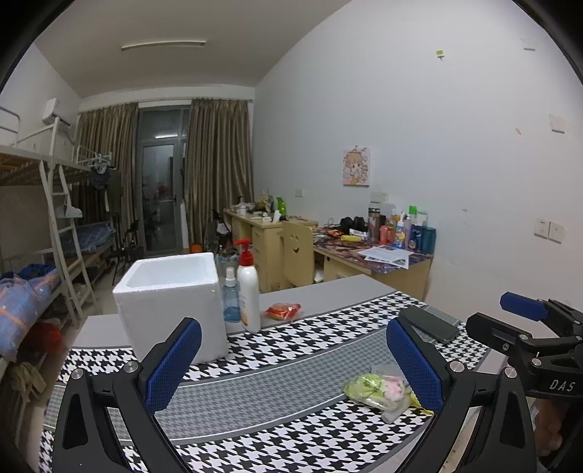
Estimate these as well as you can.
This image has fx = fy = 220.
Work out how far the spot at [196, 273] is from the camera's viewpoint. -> Approximately 445 mm.
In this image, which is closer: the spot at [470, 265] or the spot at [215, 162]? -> Going with the spot at [470, 265].
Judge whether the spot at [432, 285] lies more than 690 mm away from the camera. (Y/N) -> Y
